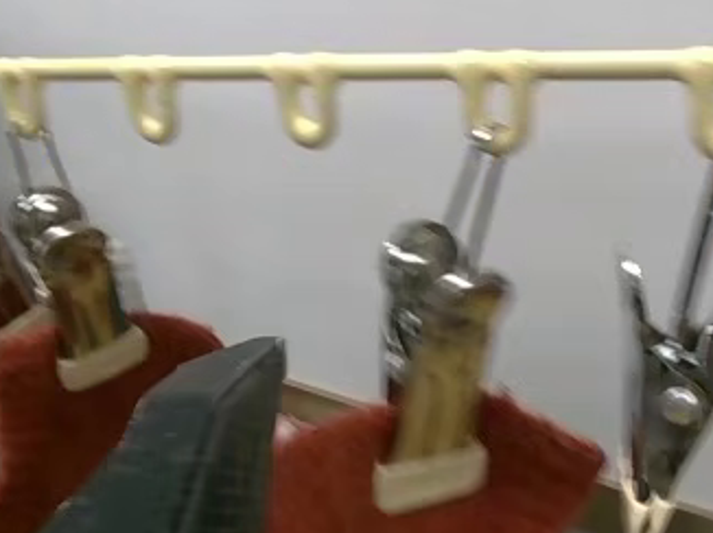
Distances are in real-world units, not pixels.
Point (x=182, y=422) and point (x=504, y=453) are 9.7cm apart.
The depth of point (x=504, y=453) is 16.4cm.
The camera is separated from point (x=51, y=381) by 20.6cm.
